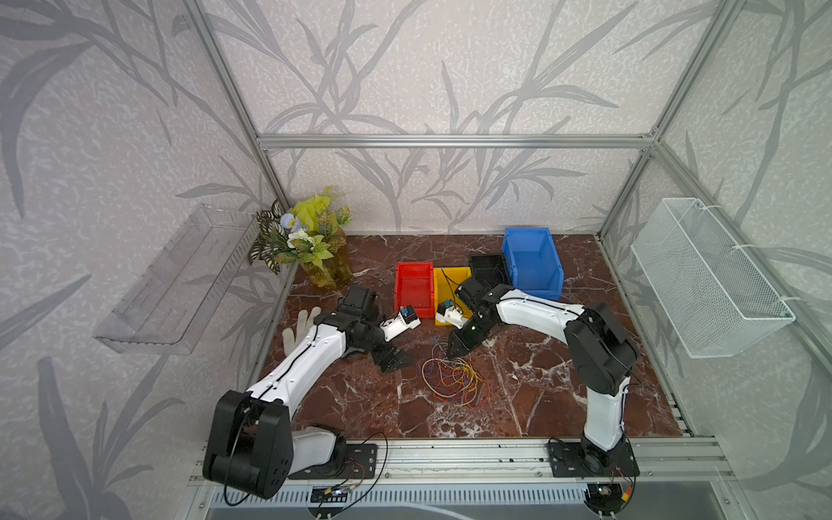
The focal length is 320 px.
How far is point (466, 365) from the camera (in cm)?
86.7
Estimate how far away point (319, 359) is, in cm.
52.8
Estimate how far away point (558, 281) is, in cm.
98.2
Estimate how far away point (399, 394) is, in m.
0.854
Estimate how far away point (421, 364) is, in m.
0.903
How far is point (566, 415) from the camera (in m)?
0.819
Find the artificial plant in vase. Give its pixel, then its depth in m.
(308, 233), 0.915 m
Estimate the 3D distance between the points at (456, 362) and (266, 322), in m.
0.648
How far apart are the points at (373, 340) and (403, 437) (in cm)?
27.2
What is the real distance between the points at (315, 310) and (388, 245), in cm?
35.0
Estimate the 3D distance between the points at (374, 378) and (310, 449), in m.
0.319
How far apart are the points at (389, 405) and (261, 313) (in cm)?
52.5
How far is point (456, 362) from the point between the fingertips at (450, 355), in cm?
3.0
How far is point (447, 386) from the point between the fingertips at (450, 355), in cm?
8.1
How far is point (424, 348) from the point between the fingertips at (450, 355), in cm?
9.1
